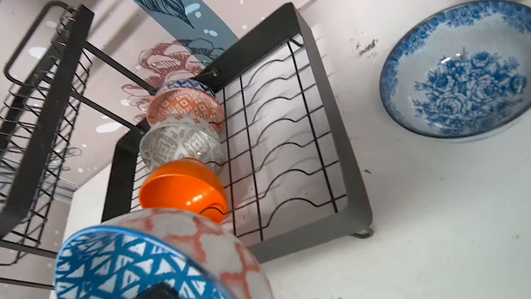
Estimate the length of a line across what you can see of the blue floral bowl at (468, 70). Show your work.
Real size ≈ 10.7 cm
Opposite edges: (456, 6), (483, 134)
Size in the image = √((483 - 456)² + (134 - 6)²) = 131 px
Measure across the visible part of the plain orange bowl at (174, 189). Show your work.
Real size ≈ 9.9 cm
Opposite edges: (146, 179), (226, 195)
Size in the image = √((226 - 146)² + (195 - 179)²) = 82 px
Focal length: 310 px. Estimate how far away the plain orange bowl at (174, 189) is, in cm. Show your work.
Distance = focal length · real size / size in the image = 310 · 9.9 / 82 = 37.4 cm
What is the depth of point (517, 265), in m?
0.222
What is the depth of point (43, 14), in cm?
38.9
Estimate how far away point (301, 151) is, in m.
0.362
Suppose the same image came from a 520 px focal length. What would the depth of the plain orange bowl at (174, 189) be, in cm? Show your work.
Distance = focal length · real size / size in the image = 520 · 9.9 / 82 = 62.8 cm
